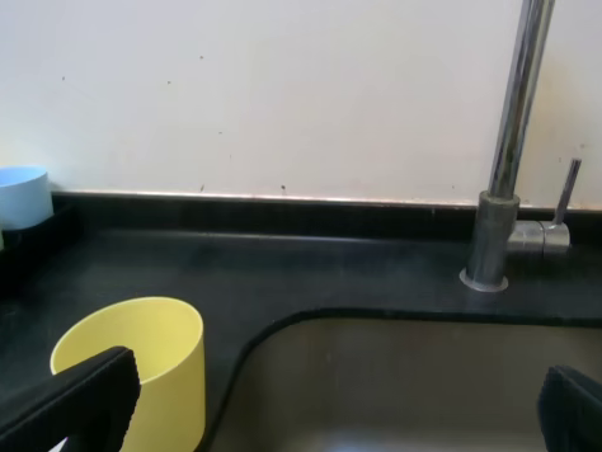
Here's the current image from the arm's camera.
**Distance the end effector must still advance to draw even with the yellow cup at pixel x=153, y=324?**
about 13.4cm

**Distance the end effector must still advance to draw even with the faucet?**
about 27.6cm

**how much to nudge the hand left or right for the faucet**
right by 14.8cm

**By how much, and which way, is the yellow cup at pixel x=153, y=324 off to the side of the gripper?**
left by 12.1cm

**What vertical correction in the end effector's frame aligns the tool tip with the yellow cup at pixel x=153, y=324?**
down by 10.1cm

